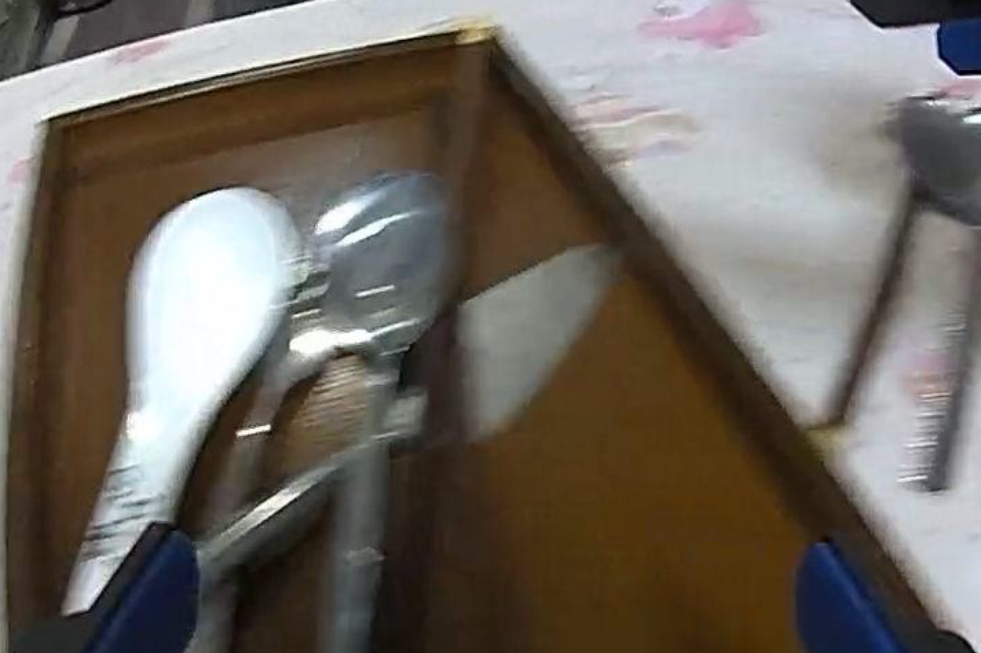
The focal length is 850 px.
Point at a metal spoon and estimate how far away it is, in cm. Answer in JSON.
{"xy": [369, 334], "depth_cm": 21.2}
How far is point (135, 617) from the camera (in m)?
0.09
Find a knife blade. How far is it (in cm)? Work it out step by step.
Pixel: (534, 334)
Edges: (471, 298), (563, 364)
Apparent size = sqrt((563 - 471)^2 + (364 - 298)^2) = 113 px
True size ≈ 3.2 cm
Distance from the camera = focal length * true size / apparent size = 850 * 3.2 / 113 = 24.1 cm
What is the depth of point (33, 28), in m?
1.64
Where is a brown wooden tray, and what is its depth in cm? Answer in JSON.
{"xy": [692, 499], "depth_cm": 18.6}
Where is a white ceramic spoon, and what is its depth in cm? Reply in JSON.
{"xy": [190, 348], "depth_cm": 20.2}
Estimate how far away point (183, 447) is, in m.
0.18
